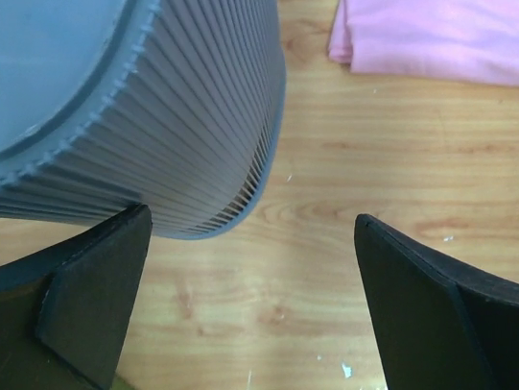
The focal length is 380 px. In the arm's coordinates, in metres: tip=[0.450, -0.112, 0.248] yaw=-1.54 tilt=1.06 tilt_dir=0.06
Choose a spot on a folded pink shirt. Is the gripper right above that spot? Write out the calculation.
Folded pink shirt: pixel (448, 6)
Spot straight below the gripper: (263, 233)
Offset right in the picture ≈ 0.180 m
Offset up in the picture ≈ 0.224 m
Picture right, in the arm's axes = (cos(yaw), sin(yaw)) = (cos(-1.54), sin(-1.54)) = (0.031, -1.000)
Picture up, in the arm's axes = (-sin(yaw), cos(yaw)) = (1.000, 0.031)
Move = offset right × picture right + offset up × picture up = 0.180 × (0.031, -1.000) + 0.224 × (1.000, 0.031) = (0.230, -0.173) m
Goal = tip + move = (0.450, -0.112) + (0.230, -0.173) = (0.680, -0.285) m
Distance to move = √(0.230² + (-0.173)²) = 0.288 m
Lined up (within 0.02 m)? 0.288 ≥ 0.02, so no
